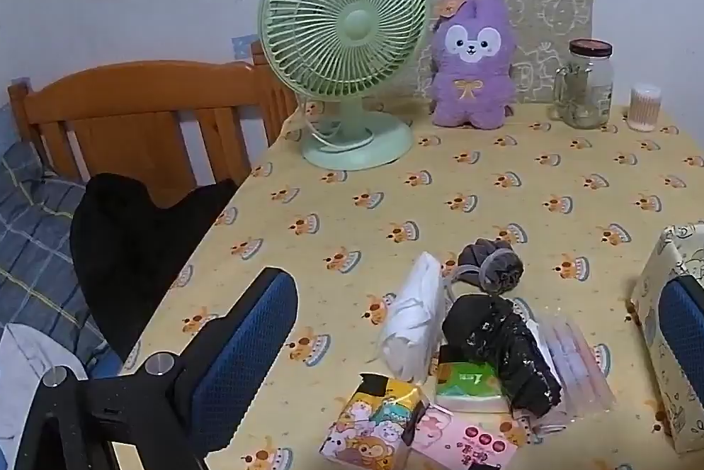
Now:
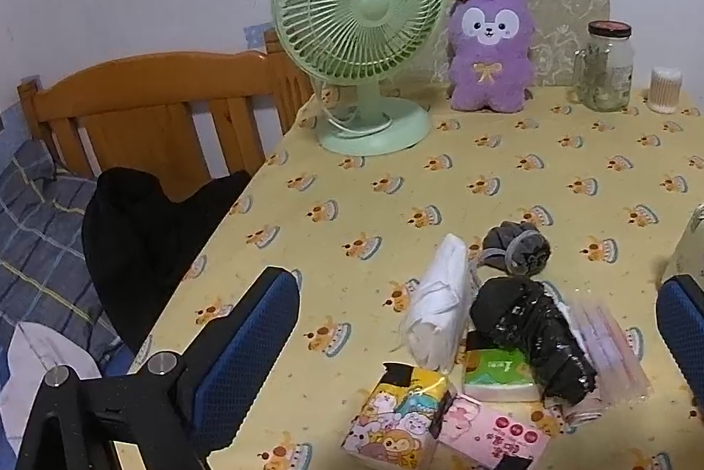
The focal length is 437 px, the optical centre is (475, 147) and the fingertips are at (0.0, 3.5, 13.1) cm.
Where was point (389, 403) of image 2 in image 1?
[365, 411]
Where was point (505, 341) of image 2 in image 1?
[475, 355]
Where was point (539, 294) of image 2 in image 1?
[507, 312]
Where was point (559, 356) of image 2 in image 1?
[525, 371]
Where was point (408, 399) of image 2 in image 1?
[382, 408]
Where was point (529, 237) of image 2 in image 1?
[502, 255]
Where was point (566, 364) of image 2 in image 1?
[531, 378]
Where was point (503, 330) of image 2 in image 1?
[473, 345]
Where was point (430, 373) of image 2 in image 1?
[403, 384]
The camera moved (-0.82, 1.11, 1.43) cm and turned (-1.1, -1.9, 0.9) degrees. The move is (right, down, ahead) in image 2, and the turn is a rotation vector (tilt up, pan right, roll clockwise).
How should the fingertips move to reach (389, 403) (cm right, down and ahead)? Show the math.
In image 1: (365, 411)
Lens distortion: too large to triangulate
Depth ≈ 23.8 cm
Right of the camera ≈ -5.5 cm
Down from the camera ≈ 16.1 cm
From the fingertips = (right, down, depth) − fingertips = (-5.5, 16.1, 23.8) − (0.0, 3.5, 13.1) = (-5.5, 12.6, 10.7) cm
Is that point where the fingertips would close? no
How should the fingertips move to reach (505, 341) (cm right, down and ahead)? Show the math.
In image 1: (475, 355)
Lens distortion: too large to triangulate
Depth ≈ 27.3 cm
Right of the camera ≈ 2.0 cm
Down from the camera ≈ 13.0 cm
From the fingertips = (right, down, depth) − fingertips = (2.0, 13.0, 27.3) − (0.0, 3.5, 13.1) = (2.0, 9.5, 14.2) cm
Is that point where the fingertips would close? no
